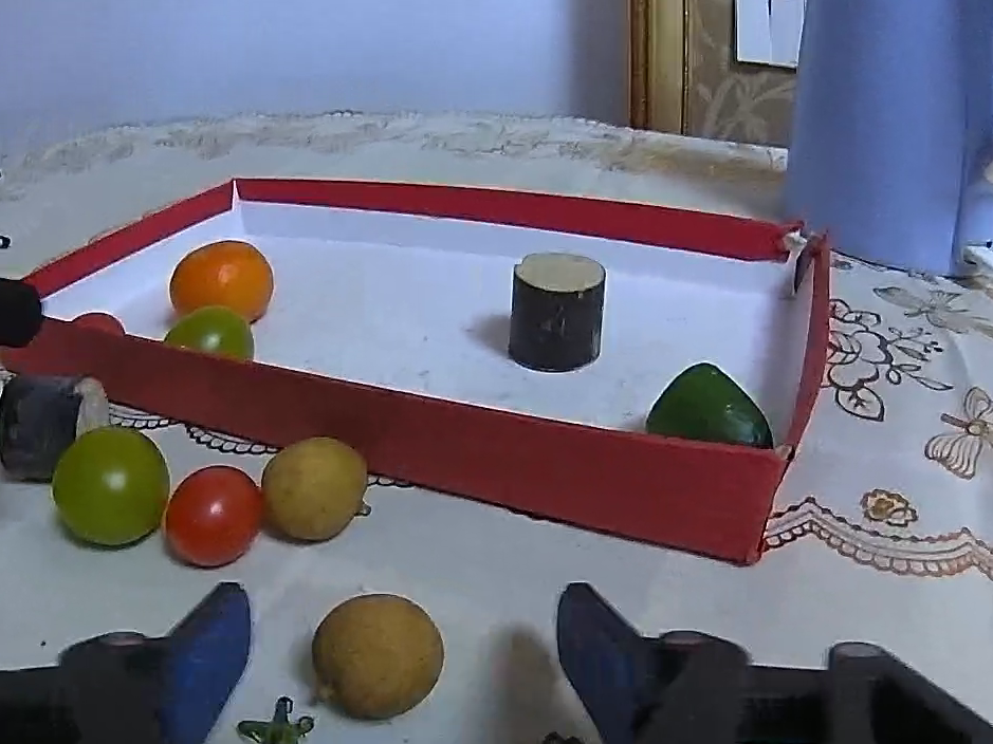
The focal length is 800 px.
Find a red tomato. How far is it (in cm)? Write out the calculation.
Location: (210, 524)
Edges: (189, 563), (236, 470)
Size in pixels = √((236 − 189)² + (563 − 470)²) = 104 px
True size ≈ 2.8 cm
Depth = focal length × true size ÷ size in pixels = 800 × 2.8 ÷ 104 = 21.5 cm
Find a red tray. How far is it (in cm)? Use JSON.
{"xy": [404, 257], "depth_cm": 39.6}
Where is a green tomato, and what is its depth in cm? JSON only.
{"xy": [110, 481], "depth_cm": 20.6}
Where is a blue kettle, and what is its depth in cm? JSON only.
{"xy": [921, 118], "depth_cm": 33.1}
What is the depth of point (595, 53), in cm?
95.4
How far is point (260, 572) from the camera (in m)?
0.206
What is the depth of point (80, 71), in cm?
113.4
